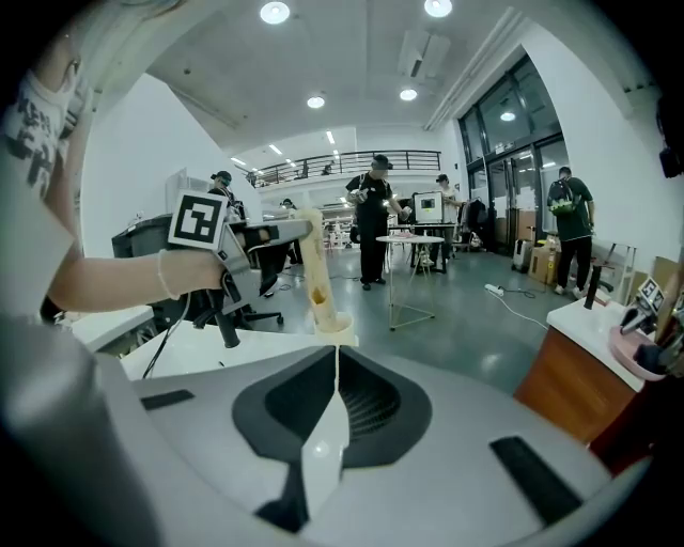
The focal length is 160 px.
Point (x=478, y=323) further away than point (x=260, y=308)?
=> No.
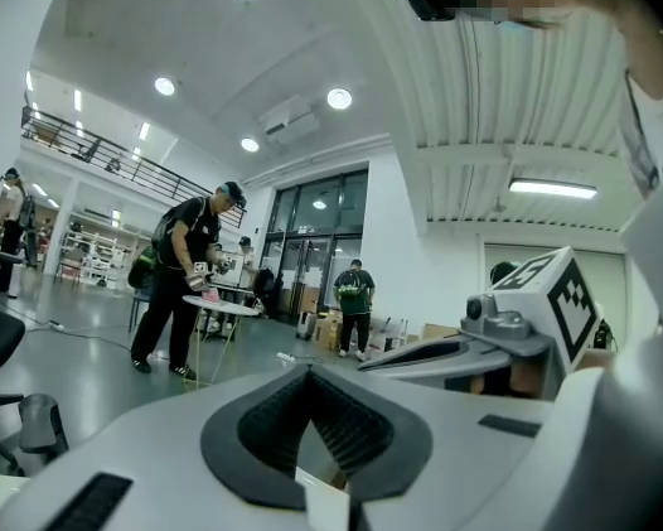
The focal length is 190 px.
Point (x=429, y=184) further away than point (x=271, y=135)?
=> No.
